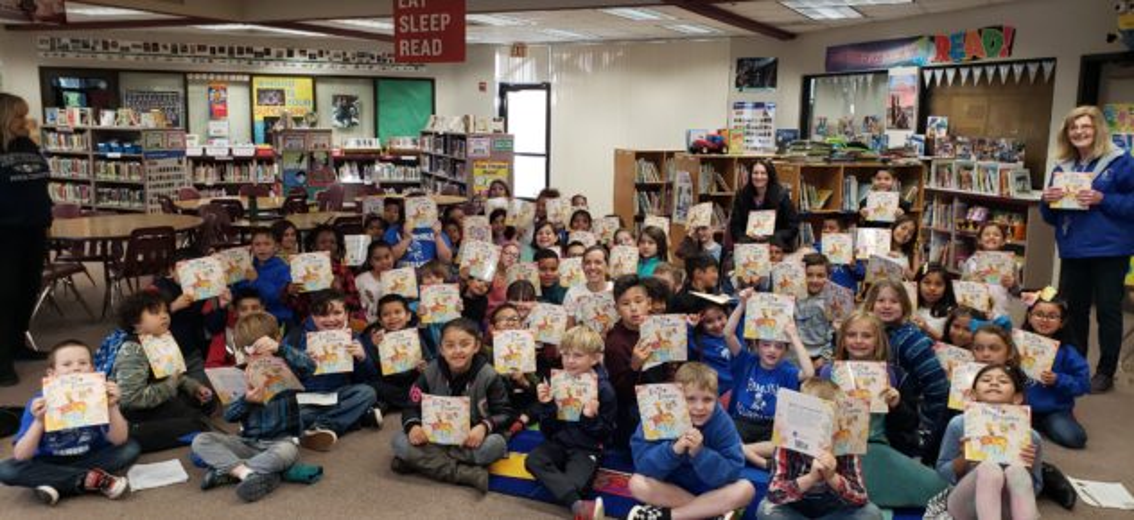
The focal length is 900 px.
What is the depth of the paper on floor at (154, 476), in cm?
435.9
